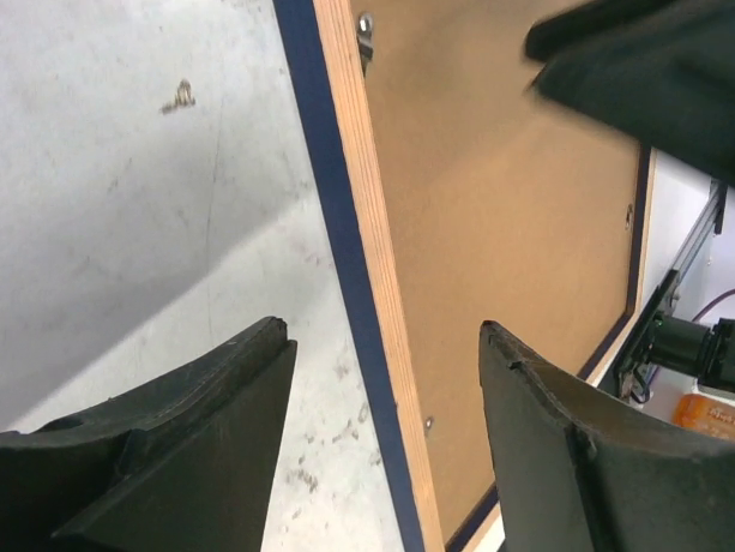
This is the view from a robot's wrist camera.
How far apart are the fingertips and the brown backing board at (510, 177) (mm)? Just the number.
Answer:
162
